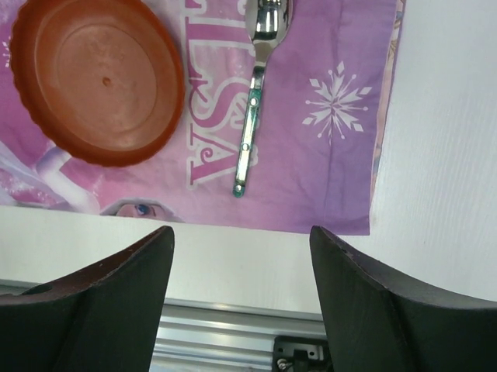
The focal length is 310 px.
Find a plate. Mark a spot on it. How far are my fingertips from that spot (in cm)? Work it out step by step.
Where the fingertips would meet: at (240, 229), depth ≈ 14.9 cm
Plate: at (95, 63), depth ≈ 30.4 cm
Forward = object depth - fingertip depth = 30.4 - 14.9 = 15.5 cm
Right of the fingertips ≈ -15.0 cm
Down from the fingertips ≈ -14.6 cm
Distance = sqrt(forward^2 + right^2 + down^2) = sqrt(15.5^2 + (-15.0)^2 + (-14.6)^2) = 26.0 cm
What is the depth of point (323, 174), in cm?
31.8
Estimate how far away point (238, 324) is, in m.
0.400
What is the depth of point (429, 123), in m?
0.296
